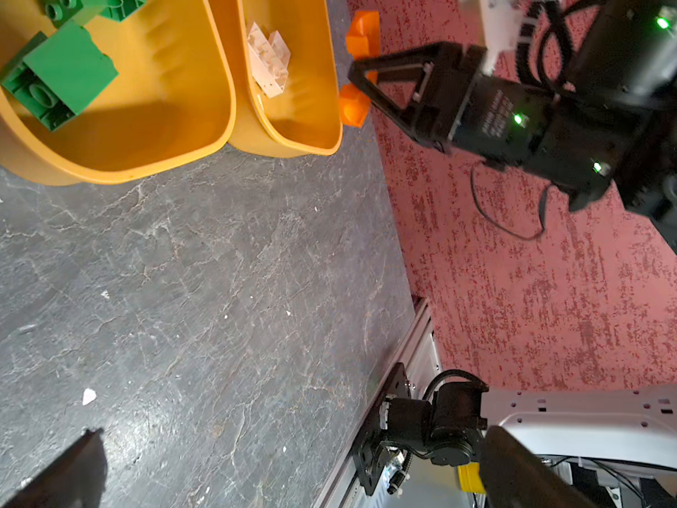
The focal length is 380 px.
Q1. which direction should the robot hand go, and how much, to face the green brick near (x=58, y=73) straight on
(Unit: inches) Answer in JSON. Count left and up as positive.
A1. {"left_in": 4.6, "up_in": 2.7}

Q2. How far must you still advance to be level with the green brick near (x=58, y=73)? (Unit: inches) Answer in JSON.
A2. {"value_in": 5.6}

